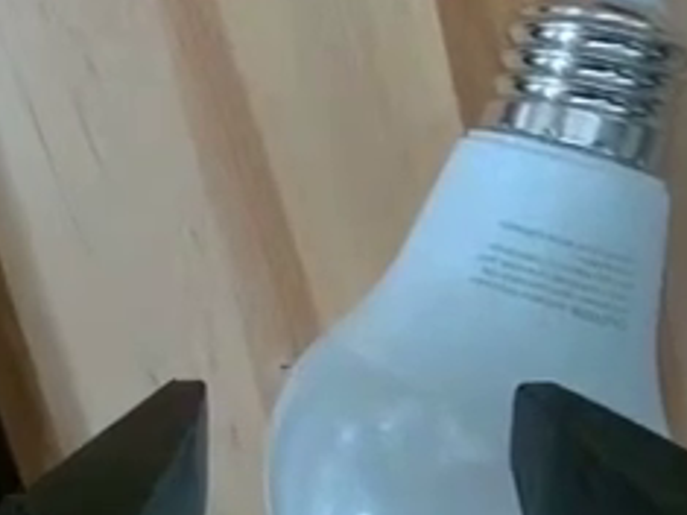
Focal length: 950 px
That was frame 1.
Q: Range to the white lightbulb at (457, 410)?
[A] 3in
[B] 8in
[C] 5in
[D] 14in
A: [C]
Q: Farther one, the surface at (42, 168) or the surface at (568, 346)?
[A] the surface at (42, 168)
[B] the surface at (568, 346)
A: [A]
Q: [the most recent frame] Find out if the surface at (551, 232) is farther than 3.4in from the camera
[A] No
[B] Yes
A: [B]
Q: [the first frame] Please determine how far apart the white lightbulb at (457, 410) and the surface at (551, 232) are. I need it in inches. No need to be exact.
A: 1in
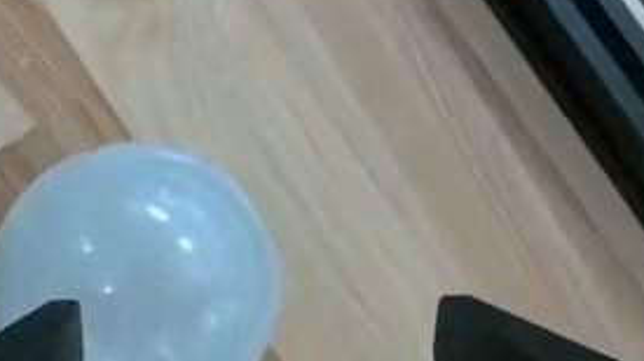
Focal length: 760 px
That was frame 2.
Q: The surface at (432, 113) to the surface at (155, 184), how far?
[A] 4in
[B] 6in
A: [A]
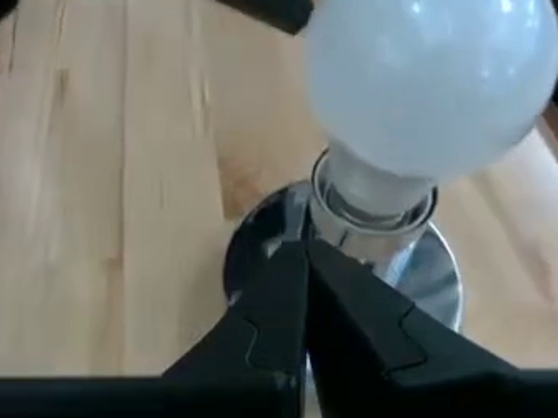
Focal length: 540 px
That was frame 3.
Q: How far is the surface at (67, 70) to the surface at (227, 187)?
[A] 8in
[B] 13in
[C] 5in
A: [C]
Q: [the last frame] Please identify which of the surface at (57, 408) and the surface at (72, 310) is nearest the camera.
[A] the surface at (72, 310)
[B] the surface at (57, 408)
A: [B]
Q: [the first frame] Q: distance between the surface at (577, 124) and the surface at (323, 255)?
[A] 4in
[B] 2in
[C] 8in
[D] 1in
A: [B]
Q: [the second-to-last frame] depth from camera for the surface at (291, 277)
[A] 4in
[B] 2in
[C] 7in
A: [C]
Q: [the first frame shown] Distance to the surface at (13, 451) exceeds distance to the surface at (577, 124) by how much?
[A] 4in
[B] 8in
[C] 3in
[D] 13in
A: [C]
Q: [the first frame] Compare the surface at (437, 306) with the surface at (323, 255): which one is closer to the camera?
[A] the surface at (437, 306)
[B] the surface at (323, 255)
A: [A]
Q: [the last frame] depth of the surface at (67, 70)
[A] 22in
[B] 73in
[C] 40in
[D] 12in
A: [D]
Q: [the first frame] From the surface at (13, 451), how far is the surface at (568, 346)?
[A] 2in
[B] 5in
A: [B]
